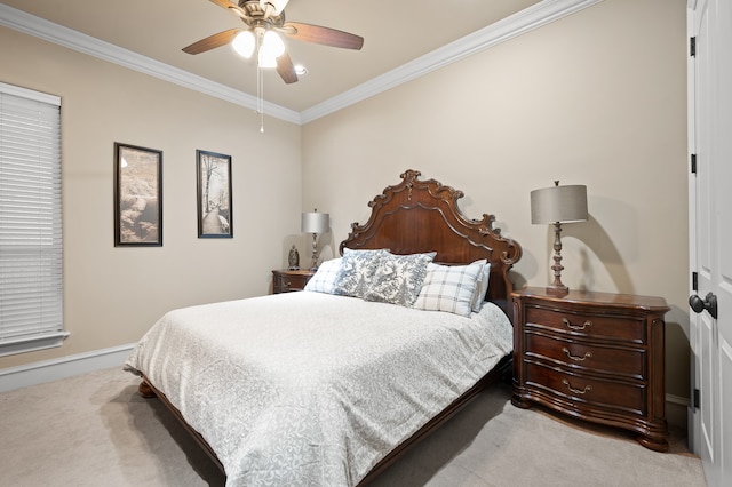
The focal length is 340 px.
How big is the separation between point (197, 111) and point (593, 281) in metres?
4.15

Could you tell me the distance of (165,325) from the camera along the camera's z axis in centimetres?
223

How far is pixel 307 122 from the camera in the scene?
4.66 metres

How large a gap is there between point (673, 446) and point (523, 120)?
2.35 m

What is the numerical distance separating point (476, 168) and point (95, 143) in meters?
3.47

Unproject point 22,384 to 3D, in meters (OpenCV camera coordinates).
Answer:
(-2.76, 1.13, 2.70)

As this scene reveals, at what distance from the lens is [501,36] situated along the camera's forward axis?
112 inches

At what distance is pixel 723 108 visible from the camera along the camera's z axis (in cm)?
120

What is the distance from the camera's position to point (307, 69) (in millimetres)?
3514

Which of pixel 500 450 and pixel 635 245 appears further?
pixel 635 245

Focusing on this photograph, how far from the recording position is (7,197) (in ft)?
8.75

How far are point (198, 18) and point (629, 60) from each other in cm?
320

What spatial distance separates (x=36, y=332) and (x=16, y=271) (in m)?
0.52

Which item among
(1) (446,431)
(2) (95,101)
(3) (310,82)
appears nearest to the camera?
(1) (446,431)

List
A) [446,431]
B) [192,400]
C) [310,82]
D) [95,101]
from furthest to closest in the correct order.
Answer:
[310,82] > [95,101] > [446,431] > [192,400]

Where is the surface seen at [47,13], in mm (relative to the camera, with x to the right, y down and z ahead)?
(-2507, -1814, 2641)

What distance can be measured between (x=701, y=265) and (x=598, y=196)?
875mm

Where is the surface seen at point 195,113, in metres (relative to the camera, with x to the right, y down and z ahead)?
(-1.90, -1.44, 3.72)

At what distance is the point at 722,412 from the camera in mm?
1227

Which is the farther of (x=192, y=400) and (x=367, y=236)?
(x=367, y=236)

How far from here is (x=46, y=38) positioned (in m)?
2.81

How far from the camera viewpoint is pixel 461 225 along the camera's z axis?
118 inches

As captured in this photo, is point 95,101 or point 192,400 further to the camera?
point 95,101
